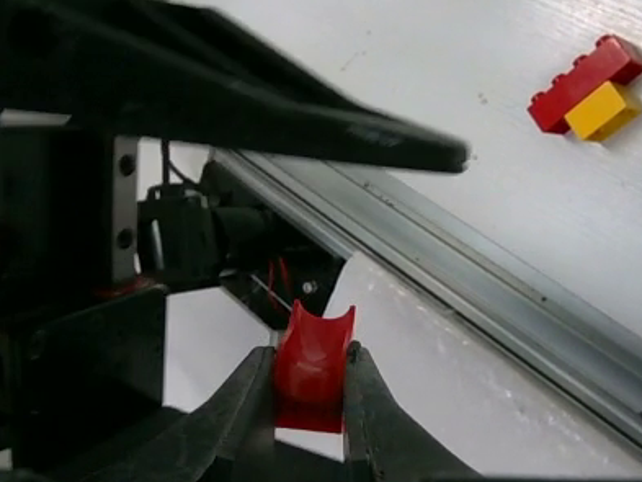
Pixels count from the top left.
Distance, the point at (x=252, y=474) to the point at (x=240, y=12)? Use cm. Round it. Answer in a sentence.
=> The Euclidean distance from the point at (x=252, y=474) to the point at (x=240, y=12) measures 60 cm.
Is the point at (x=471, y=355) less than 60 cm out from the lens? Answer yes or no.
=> yes
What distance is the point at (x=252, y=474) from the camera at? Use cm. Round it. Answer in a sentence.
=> The point at (x=252, y=474) has a depth from the camera of 8 cm.
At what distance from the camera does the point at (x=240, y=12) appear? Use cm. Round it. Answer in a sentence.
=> The point at (x=240, y=12) sits 62 cm from the camera.
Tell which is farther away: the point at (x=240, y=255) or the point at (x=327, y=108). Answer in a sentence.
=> In terms of distance to the camera, between the point at (x=240, y=255) and the point at (x=327, y=108) the larger belongs to the point at (x=240, y=255).
